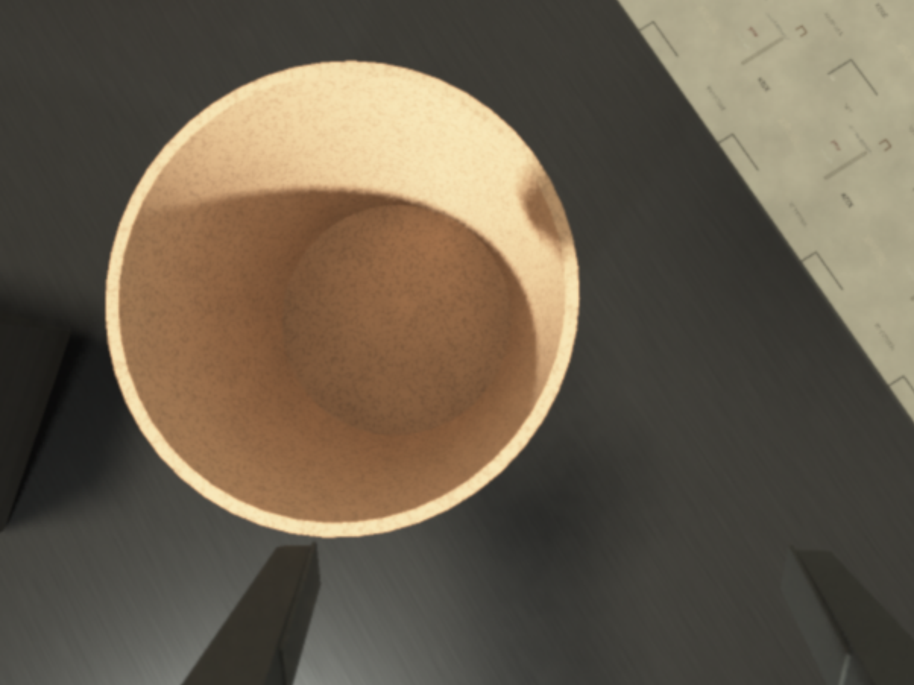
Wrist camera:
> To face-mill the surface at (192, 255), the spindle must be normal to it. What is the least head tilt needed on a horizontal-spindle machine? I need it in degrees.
8 degrees
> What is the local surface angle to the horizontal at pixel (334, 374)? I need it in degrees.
0 degrees
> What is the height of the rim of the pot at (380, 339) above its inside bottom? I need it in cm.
8 cm
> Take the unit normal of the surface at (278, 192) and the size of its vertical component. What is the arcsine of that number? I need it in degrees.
9 degrees
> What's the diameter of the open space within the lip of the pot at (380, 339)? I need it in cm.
10 cm
